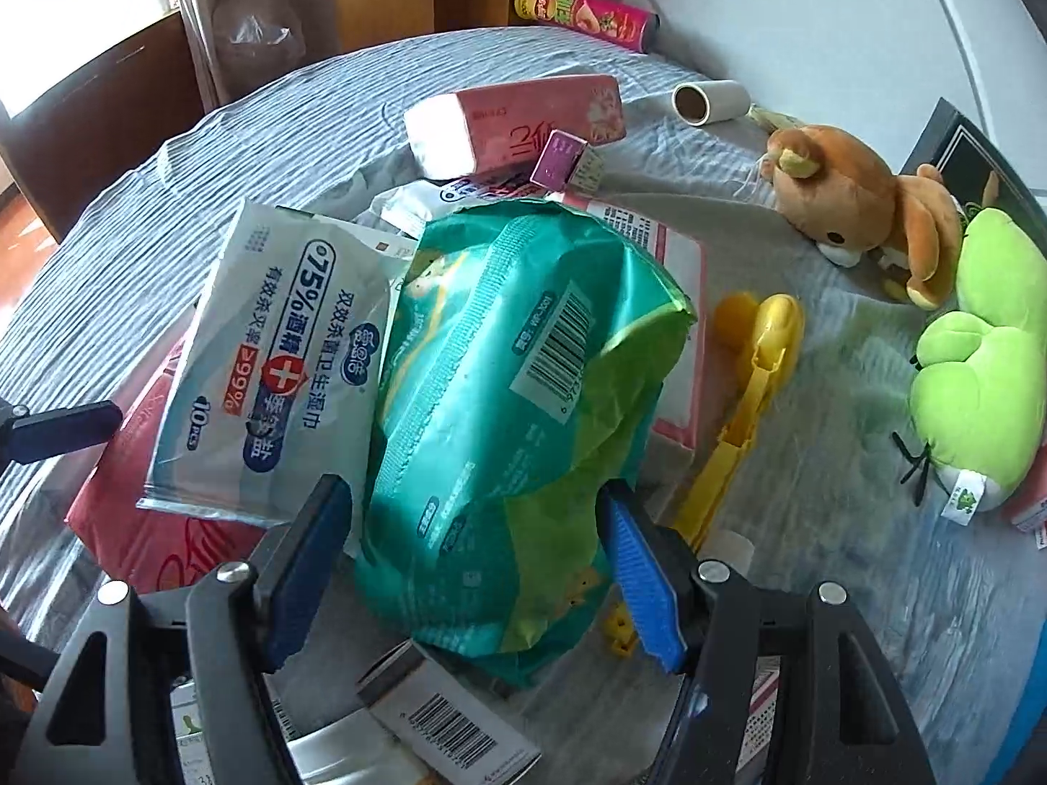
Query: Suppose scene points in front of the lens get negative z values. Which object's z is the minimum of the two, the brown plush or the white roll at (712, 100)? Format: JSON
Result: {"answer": "the white roll"}
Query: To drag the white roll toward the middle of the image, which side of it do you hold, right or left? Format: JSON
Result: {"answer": "left"}
